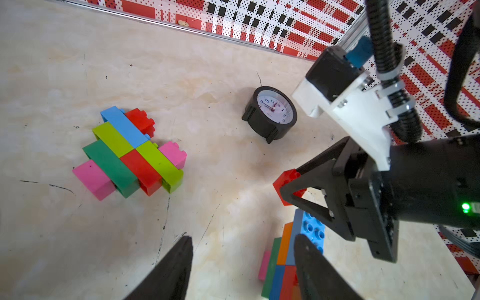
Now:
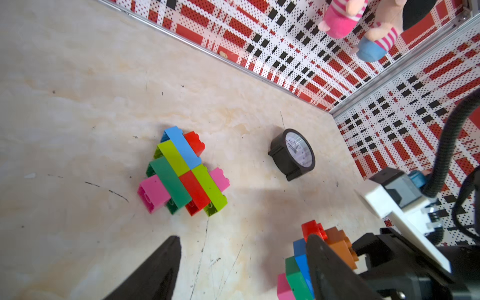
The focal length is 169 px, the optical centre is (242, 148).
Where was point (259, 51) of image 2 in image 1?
[222, 9]
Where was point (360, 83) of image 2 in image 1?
[352, 18]
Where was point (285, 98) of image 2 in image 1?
[263, 56]
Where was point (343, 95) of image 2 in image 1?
[335, 38]
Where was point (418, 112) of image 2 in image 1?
[424, 32]
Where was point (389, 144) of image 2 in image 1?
hidden
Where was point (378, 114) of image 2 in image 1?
hidden
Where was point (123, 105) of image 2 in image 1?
[60, 97]
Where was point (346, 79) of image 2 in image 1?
[334, 17]
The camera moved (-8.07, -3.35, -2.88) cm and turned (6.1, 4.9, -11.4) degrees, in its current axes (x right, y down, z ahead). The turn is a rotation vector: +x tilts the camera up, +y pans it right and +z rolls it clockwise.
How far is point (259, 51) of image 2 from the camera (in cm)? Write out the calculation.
Match in image 1: (222, 9)
Lens distortion: small, but non-square pixels can throw off triangulation
Depth: about 52.8 cm
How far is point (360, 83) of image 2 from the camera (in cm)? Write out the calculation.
Match in image 1: (352, 18)
Lens distortion: small, but non-square pixels can throw off triangulation
Depth: about 69.0 cm
